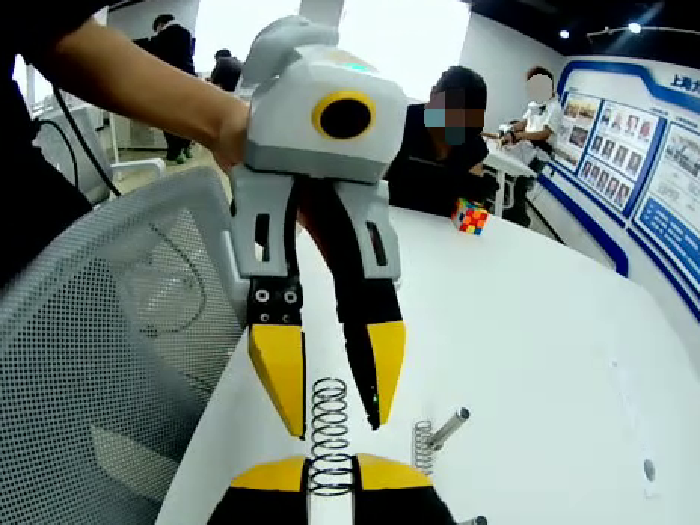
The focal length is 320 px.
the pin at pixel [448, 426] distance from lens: 22 cm
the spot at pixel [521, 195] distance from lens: 238 cm
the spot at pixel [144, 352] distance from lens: 23 cm
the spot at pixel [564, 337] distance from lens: 43 cm
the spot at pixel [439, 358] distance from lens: 34 cm
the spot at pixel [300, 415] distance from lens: 12 cm
